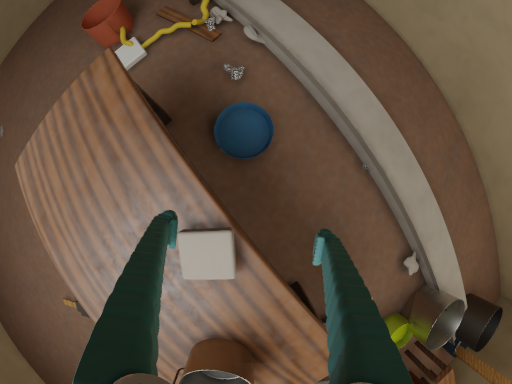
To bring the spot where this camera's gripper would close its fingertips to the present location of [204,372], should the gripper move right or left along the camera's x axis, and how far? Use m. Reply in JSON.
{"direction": "left", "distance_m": 0.138}

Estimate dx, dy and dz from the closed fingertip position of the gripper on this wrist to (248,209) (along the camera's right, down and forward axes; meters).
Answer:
(-0.024, 0.025, 0.784)

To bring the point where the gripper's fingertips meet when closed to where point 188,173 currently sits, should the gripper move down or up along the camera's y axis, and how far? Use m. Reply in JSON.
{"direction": "up", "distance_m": 0.104}

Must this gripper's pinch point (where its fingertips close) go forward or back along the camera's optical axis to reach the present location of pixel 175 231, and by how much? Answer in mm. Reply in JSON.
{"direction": "back", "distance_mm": 45}

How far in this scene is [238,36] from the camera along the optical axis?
106.8 centimetres

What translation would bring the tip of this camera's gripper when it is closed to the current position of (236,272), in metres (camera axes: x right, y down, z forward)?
(-0.032, 0.124, 0.184)

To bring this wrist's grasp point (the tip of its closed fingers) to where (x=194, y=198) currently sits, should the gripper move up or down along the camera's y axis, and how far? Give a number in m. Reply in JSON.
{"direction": "up", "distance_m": 0.048}

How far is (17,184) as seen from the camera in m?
1.008

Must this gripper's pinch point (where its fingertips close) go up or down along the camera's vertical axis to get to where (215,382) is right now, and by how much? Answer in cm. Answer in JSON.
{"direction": "down", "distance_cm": 49.4}

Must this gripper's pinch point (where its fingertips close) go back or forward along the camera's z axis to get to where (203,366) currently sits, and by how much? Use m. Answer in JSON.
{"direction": "forward", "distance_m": 0.067}

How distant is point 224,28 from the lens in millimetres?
1064

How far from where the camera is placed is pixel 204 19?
101.4 cm

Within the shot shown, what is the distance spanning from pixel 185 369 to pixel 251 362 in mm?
171

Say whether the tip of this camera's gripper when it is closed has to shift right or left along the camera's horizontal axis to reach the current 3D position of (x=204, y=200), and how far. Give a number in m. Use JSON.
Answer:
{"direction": "left", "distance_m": 0.101}

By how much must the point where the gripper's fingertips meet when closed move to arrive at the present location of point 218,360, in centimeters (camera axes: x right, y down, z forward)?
(-7.2, 32.1, 9.1)

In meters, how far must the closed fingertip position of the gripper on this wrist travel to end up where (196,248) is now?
0.183

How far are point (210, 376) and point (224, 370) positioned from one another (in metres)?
0.212

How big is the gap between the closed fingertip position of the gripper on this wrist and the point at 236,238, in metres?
0.190

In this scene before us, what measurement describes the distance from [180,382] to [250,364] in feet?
0.595

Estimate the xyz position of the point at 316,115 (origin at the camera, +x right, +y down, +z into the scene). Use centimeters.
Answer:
(32.5, -41.0, 108.9)
